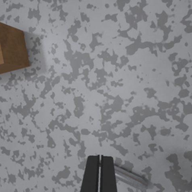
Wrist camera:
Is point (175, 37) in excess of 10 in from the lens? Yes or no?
no

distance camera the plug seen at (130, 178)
Around 0.161 m.

